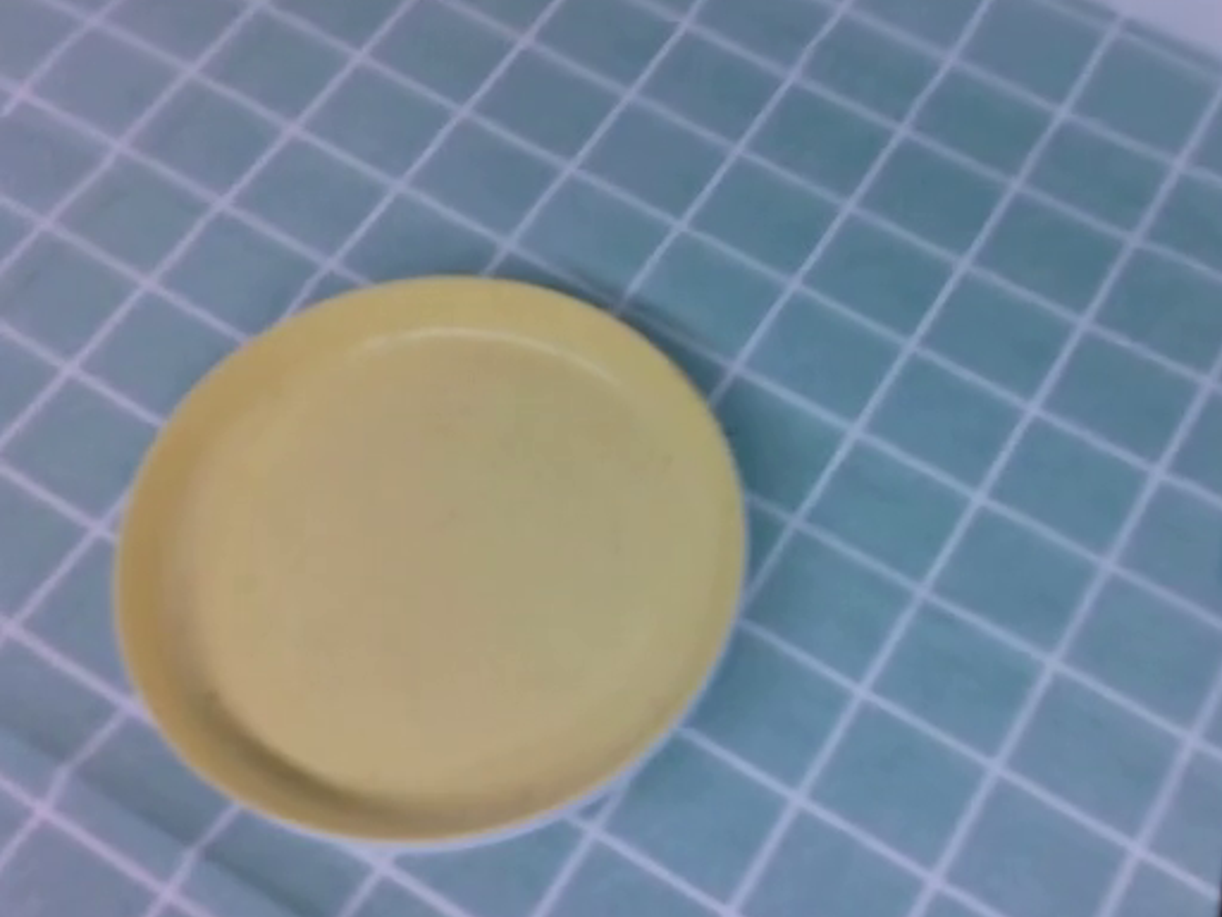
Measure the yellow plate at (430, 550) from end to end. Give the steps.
Real size ≈ 19.2 cm
Edge pixels: (119, 633), (737, 487)
Size in pixels = sqrt((737 - 119)^2 + (633 - 487)^2) = 635 px
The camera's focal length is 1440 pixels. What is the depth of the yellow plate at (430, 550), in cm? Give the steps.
Depth = focal length * real size / size in pixels = 1440 * 19.2 / 635 = 43.5 cm
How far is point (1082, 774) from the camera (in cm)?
44.6
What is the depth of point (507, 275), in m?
0.510
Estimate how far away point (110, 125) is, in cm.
53.0
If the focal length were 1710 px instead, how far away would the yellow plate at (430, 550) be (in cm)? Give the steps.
Depth = focal length * real size / size in pixels = 1710 * 19.2 / 635 = 51.7 cm
